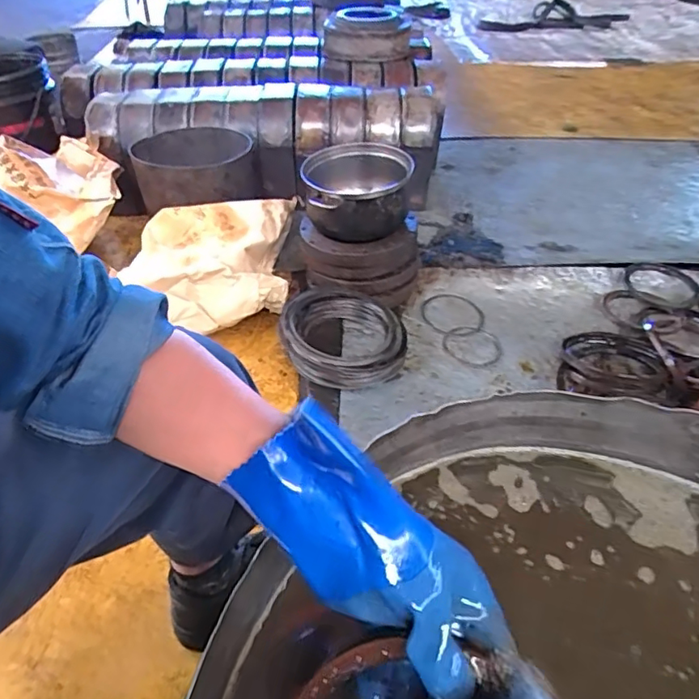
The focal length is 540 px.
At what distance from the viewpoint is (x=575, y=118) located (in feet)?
7.440

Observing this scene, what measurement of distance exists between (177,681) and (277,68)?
1550 millimetres

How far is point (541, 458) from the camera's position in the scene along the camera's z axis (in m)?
0.569

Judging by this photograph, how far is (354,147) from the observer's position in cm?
109.8

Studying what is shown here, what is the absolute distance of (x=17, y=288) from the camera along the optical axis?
0.851 feet

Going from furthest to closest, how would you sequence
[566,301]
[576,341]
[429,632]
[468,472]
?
[566,301], [576,341], [468,472], [429,632]

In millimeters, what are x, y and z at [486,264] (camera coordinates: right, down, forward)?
(314, -199, 1263)

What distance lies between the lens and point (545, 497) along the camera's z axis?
531mm

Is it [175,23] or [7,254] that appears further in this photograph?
[175,23]

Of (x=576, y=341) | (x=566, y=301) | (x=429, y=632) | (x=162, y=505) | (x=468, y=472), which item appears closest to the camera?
(x=429, y=632)

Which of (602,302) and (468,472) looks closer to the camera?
(468,472)

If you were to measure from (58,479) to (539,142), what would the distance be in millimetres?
1948

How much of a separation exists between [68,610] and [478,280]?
95.0 cm

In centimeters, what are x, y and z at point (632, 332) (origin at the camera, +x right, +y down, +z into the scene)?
(54.7, -3.5, 108.8)

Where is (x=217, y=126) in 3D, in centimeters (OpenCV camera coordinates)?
(-33.7, -56.9, 134.1)

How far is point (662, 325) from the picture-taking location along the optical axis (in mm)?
1184

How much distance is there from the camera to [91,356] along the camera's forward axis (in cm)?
33.0

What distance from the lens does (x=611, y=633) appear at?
450mm

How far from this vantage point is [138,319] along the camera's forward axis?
0.343m

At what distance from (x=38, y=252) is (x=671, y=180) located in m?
1.923

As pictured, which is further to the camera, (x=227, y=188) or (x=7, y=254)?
(x=227, y=188)

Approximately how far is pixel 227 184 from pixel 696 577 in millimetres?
1018

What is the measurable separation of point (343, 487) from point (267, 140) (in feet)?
3.904
